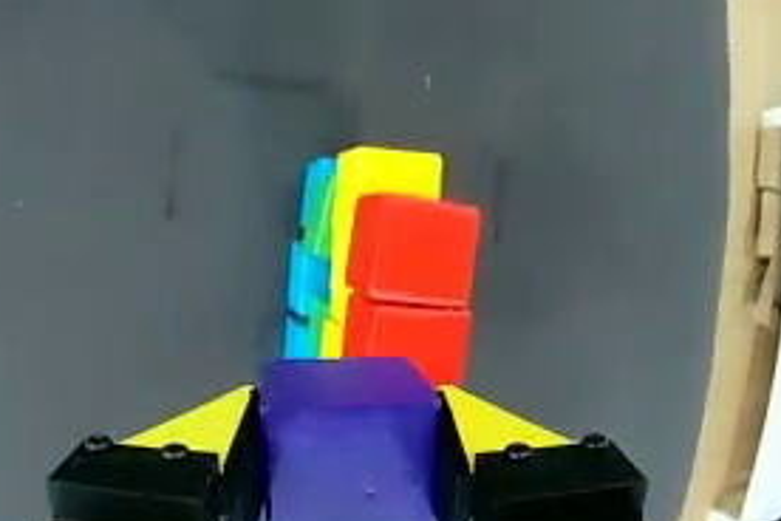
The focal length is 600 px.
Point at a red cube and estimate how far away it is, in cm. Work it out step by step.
Position in the image: (411, 242)
Opposite edges: (405, 302), (421, 198)
Size in pixels = sqrt((421 - 405)^2 + (302 - 198)^2) = 105 px
Physical size ≈ 3.0 cm
Distance = focal length * physical size / size in pixels = 600 * 3.0 / 105 = 17.1 cm
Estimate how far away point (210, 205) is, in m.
0.267
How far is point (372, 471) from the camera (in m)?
0.098
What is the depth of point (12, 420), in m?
0.232
